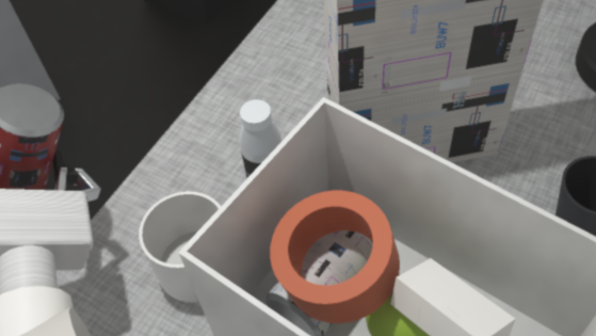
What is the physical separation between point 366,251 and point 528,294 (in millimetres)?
159

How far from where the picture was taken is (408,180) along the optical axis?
0.633m

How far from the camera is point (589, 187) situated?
714 millimetres

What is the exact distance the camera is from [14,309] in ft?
1.722

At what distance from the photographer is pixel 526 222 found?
565 mm

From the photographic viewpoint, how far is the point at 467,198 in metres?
0.594

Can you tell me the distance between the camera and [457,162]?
0.788 m

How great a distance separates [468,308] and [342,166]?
0.677 ft

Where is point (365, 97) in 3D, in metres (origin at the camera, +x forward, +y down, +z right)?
(0.667, -0.069, 0.066)

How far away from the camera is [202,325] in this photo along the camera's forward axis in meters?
0.689

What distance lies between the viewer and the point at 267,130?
26.66 inches

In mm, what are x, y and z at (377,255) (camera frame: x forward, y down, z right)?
(573, 74, 68)

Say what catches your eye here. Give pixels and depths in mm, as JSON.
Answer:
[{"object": "can", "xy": [19, 137], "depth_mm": 603}, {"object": "box", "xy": [436, 25], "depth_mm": 607}]

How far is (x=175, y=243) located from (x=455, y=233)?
302 millimetres

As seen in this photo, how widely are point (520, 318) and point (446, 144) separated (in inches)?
8.01
